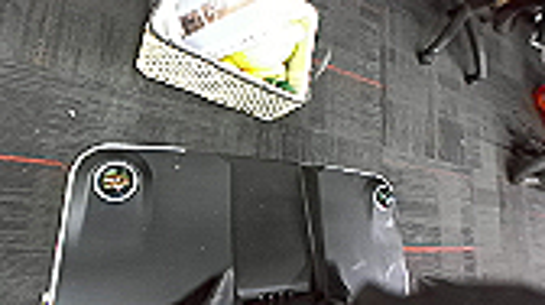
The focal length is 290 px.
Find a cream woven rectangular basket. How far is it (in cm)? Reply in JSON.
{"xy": [170, 63], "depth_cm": 62.9}
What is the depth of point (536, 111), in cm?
195.5
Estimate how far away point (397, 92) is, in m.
1.201
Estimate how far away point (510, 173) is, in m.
1.637
